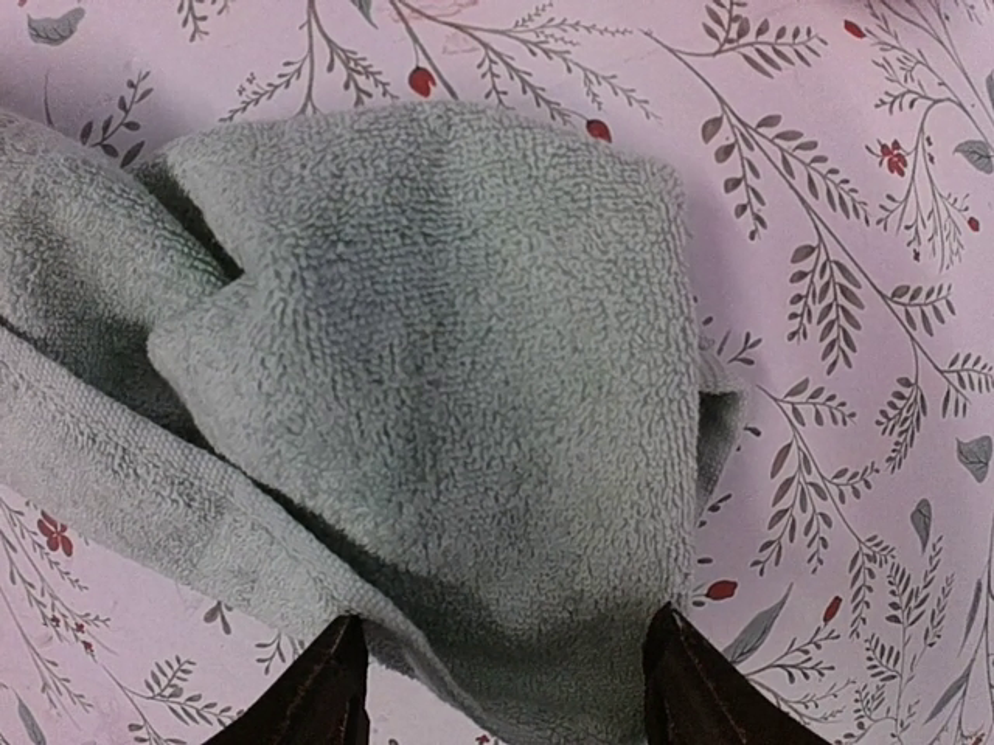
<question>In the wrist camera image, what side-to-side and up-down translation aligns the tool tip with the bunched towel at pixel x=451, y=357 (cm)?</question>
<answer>Left 0.9 cm, up 5.2 cm</answer>
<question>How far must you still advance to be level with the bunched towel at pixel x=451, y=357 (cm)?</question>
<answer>1.7 cm</answer>
